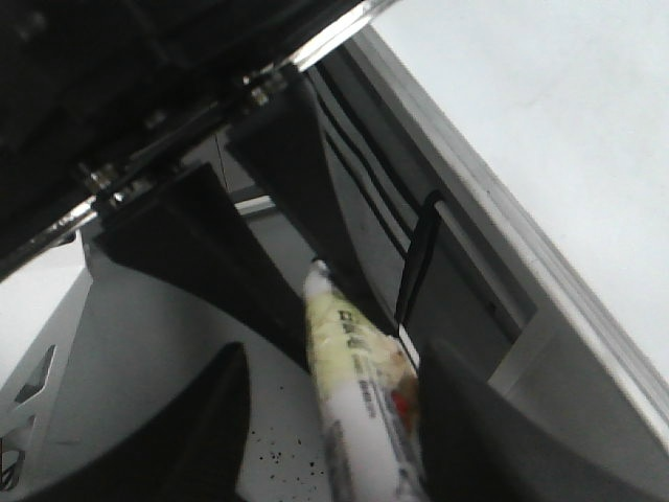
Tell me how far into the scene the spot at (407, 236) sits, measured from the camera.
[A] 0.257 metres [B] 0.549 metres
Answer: B
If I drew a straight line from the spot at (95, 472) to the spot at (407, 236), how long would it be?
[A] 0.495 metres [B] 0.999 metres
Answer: A
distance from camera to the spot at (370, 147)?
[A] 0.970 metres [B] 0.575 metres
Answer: B
